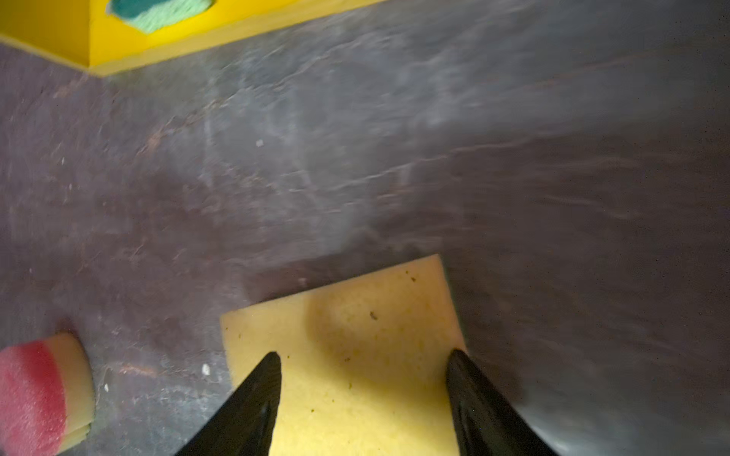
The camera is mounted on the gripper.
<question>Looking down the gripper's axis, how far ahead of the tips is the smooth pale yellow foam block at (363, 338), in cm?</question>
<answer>1.0 centimetres</answer>
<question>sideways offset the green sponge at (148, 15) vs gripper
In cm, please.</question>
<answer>left by 12.5 centimetres</answer>
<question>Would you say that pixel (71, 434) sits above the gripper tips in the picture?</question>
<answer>no</answer>
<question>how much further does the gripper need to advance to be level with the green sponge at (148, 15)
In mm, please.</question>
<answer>129 millimetres</answer>
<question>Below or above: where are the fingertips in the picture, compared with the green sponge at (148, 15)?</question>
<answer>below</answer>
